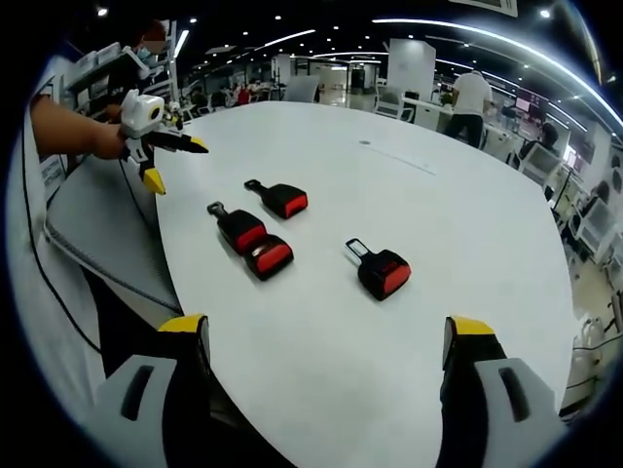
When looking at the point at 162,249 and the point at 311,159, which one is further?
the point at 311,159

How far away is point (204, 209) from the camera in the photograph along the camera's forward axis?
1.154 feet

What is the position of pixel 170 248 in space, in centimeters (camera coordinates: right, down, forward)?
(-23.4, 2.6, 27.1)

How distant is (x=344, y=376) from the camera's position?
156 mm

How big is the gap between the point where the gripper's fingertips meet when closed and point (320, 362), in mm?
75

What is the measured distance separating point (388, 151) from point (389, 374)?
62.3 cm

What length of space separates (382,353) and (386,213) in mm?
245

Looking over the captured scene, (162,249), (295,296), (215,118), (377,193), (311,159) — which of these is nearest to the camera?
(295,296)

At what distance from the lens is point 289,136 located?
2.163 ft

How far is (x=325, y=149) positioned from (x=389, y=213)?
12.70 inches

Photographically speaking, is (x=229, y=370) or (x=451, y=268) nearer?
(x=229, y=370)

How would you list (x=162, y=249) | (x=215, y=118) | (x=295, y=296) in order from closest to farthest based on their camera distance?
(x=295, y=296) → (x=162, y=249) → (x=215, y=118)

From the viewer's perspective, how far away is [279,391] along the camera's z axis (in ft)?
0.47

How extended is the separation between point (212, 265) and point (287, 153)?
15.63 inches

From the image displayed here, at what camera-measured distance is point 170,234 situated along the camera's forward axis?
0.29 meters

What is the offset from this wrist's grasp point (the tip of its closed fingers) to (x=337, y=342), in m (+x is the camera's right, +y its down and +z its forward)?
(0.017, 0.048, 0.058)

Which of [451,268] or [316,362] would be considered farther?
[451,268]

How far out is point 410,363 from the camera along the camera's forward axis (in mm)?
161

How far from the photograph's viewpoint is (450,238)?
30.5 cm

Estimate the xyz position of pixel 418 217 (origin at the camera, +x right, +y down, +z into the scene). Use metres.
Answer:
(0.186, -0.026, 0.346)

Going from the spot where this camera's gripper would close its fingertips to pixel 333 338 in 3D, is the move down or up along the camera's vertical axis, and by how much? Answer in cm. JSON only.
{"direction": "down", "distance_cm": 4.5}

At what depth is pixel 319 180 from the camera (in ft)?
1.42

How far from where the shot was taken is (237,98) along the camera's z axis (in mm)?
3641

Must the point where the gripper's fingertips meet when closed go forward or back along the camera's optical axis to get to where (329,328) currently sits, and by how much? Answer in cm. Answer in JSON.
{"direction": "forward", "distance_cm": 7.1}

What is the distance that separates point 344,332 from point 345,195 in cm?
26.8

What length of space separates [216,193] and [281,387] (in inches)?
14.76

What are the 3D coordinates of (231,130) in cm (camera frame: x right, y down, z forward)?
(-37.7, -45.0, 77.7)
